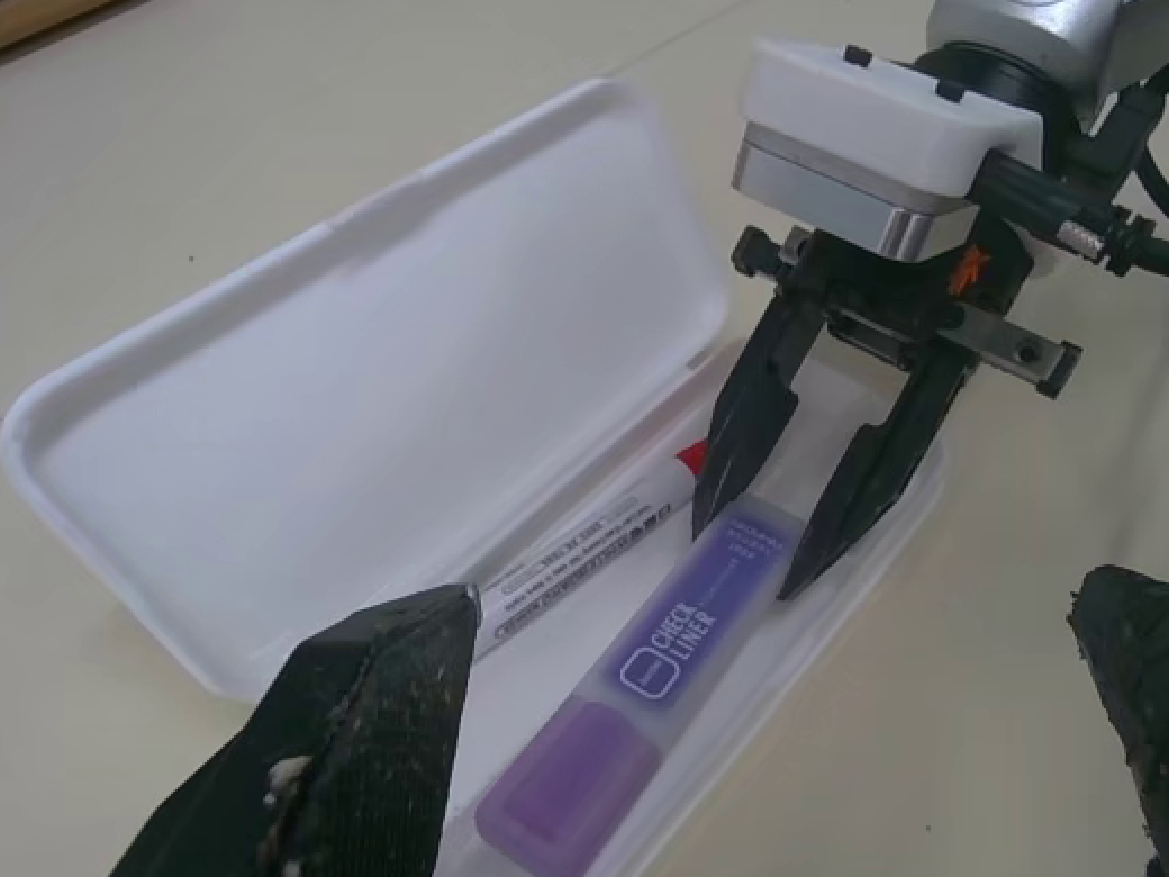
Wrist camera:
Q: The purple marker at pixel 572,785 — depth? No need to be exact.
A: approx. 22 centimeters
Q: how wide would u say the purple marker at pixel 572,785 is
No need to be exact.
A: approx. 3 centimeters
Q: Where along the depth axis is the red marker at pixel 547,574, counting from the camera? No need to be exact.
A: approx. 26 centimeters
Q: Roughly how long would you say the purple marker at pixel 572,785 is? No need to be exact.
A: approx. 12 centimeters
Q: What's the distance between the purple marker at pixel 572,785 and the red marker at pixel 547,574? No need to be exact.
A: approx. 7 centimeters
